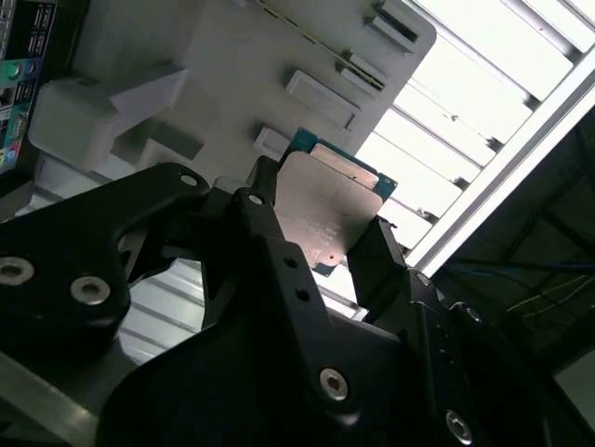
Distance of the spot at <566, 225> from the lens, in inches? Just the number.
47.9

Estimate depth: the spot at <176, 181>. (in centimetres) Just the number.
10.0

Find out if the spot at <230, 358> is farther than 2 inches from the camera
Yep

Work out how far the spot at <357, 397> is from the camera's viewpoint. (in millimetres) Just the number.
61

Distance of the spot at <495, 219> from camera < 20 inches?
Nope

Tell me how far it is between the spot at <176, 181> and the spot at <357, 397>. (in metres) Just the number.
0.071

